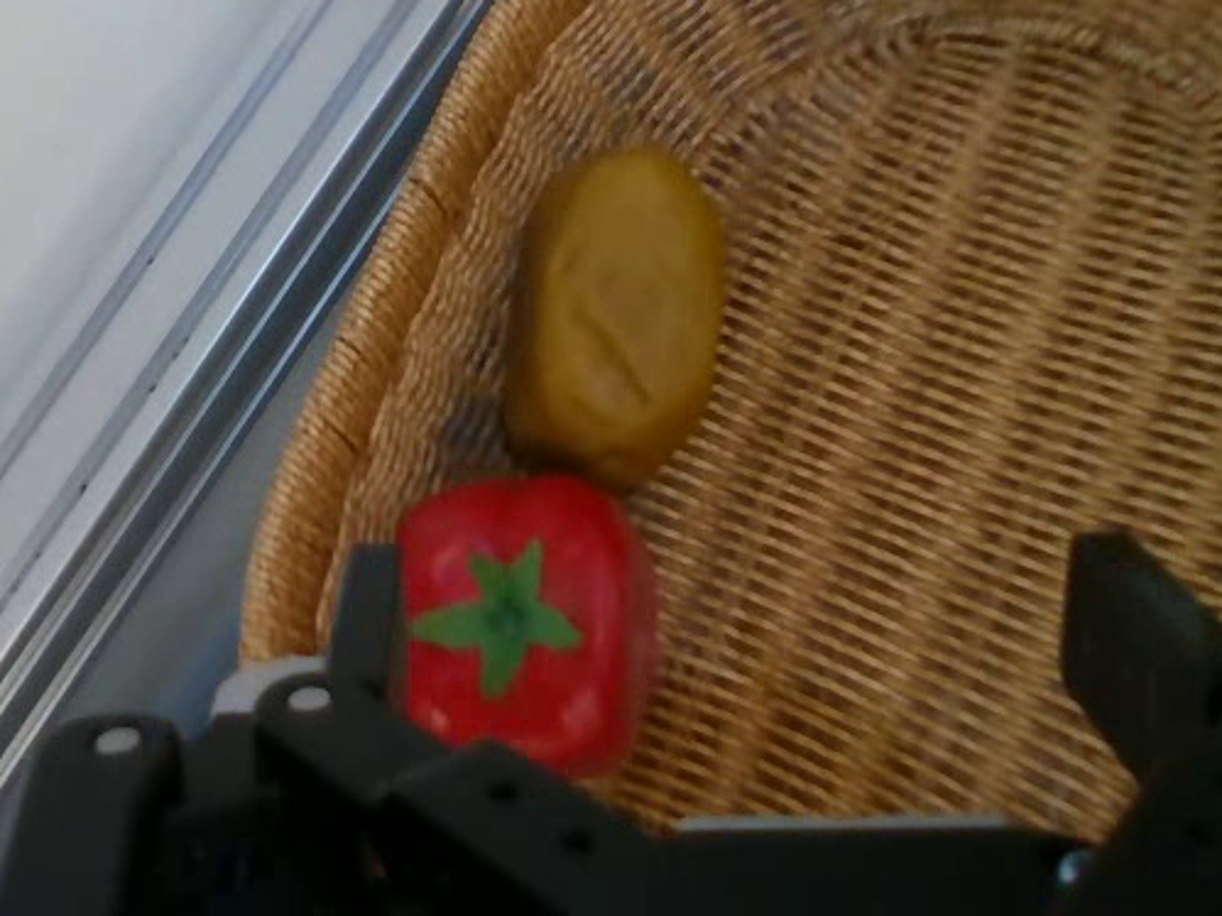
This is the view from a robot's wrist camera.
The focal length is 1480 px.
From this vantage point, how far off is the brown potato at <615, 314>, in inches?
~14.7 inches

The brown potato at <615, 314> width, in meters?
~0.054 meters

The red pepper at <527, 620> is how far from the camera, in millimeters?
~350 millimeters

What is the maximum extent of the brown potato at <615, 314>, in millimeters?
~90 millimeters

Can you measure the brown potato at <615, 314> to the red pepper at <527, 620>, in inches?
~3.1 inches

